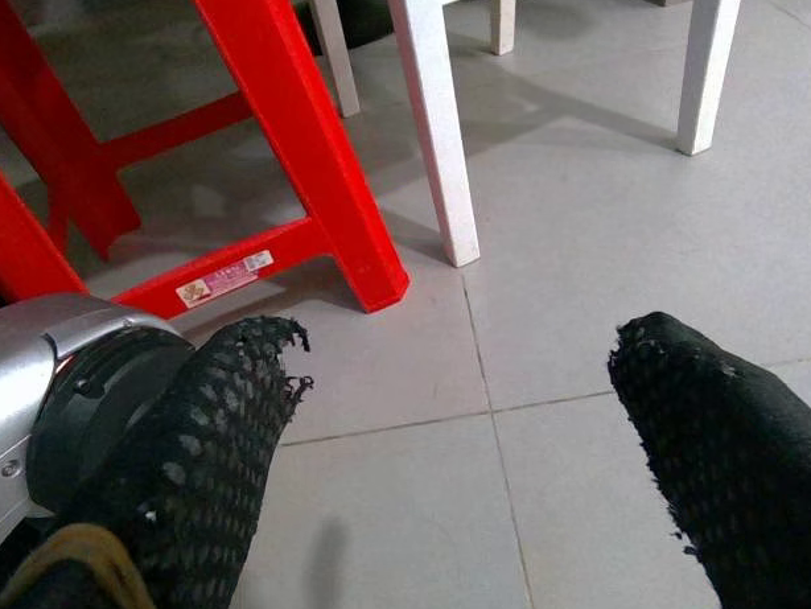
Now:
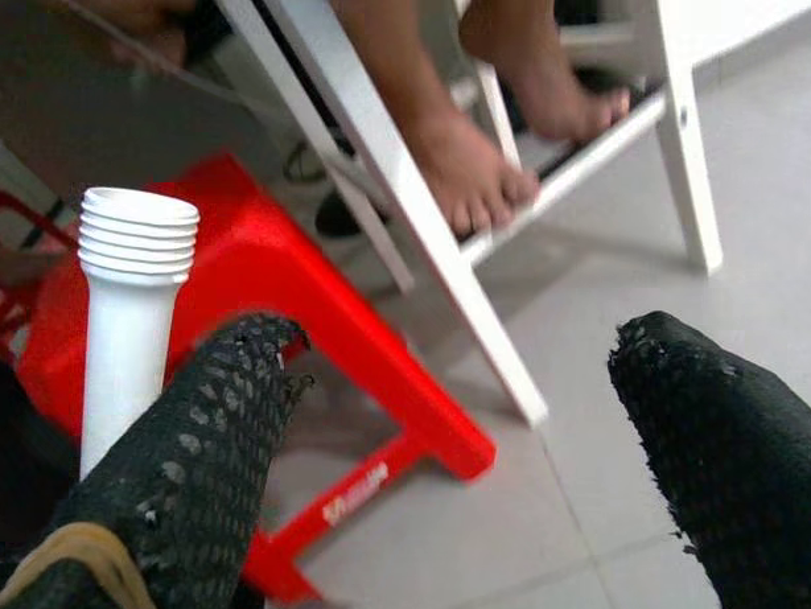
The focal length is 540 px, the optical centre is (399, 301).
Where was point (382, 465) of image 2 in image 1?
[270, 249]
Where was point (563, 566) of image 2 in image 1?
[455, 408]
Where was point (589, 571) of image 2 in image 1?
[484, 417]
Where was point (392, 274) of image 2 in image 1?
[340, 83]
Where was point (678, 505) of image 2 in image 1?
on the gripper
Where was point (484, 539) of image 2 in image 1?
[371, 369]
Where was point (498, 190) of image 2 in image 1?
out of view
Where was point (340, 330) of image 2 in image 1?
[252, 14]
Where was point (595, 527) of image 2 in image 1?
[501, 375]
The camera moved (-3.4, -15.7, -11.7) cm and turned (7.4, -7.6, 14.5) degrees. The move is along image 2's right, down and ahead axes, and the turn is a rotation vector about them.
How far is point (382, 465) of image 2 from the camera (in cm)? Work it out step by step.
Same point in image 1: (270, 249)
Lens distortion: small
Without the rotation = (270, 249) rotated by (-7.4, 7.6, -14.5) degrees = (343, 343)
Parallax in y = 343 − 465 = -122 px
Pixels from centre = 343 − 301 = 42 px
Depth = (focal length × move down − pixels from centre × move ahead) / parallax = (540 × (-15.7) − 42 × (-11.7)) / (-122) = (-8478 − (-491.4)) / (-122) = -7986.6 / (-122) = 65.5 cm
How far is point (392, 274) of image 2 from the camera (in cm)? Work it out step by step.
Same point in image 1: (340, 83)
Lens distortion: small
Without the rotation = (340, 83) rotated by (-7.4, 7.6, -14.5) degrees = (371, 173)
Parallax in y = 173 − 274 = -101 px
Pixels from centre = 173 − 301 = -128 px
Depth = (focal length × move down − pixels from centre × move ahead) / parallax = (540 × (-15.7) − (-128) × (-11.7)) / (-101) = (-8478 − 1497.6) / (-101) = -9975.6 / (-101) = 98.8 cm
